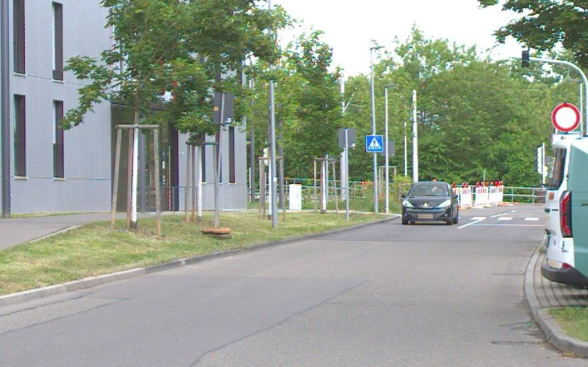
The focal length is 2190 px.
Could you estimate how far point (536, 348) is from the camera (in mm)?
19912

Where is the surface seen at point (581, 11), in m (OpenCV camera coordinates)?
(6.06, -3.60, 45.99)

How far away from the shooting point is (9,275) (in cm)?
2836

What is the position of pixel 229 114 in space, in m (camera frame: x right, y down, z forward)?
(-1.50, -1.61, 51.06)

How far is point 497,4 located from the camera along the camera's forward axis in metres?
44.5

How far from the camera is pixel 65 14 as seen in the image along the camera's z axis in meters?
61.9

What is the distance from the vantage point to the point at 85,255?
33.1m

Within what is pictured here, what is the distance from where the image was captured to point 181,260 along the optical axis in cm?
3458

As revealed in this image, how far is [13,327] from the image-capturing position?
71.2 feet

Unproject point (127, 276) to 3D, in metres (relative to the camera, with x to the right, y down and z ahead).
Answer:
(-2.34, 1.30, 30.71)

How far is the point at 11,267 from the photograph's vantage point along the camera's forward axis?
2955 cm

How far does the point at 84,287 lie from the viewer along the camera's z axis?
2761 centimetres
